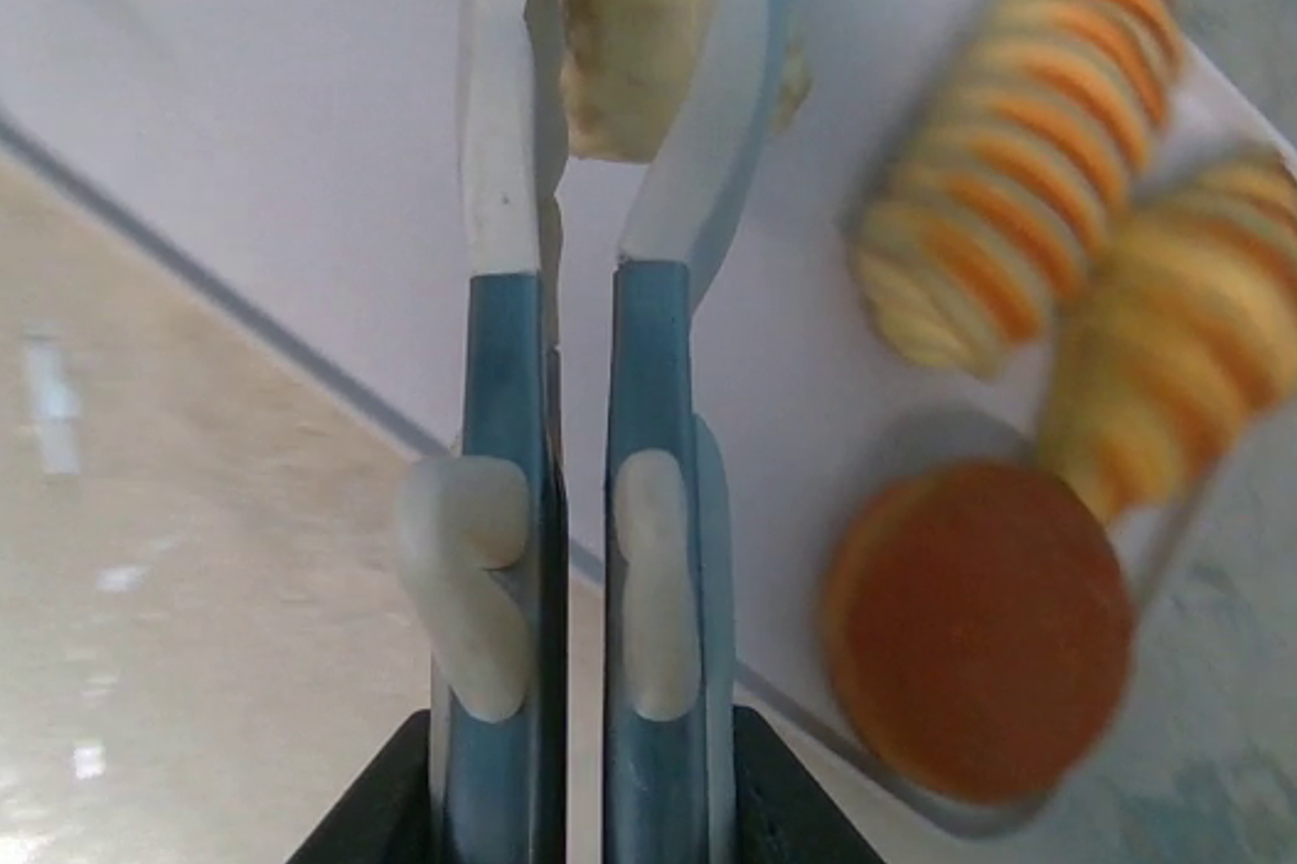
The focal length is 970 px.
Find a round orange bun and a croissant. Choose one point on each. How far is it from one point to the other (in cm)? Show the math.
Round orange bun: at (975, 606), depth ≈ 24.9 cm
Croissant: at (1194, 336), depth ≈ 27.9 cm
Difference in the image plane ≈ 10.6 cm
Depth difference = 27.9 − 24.9 = 3.0 cm
Total distance = √(difference in the image plane² + depth difference²) = √(10.6² + 3.0²) = 11.0 cm
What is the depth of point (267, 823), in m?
0.241
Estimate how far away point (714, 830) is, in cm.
7.4
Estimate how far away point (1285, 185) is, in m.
0.303
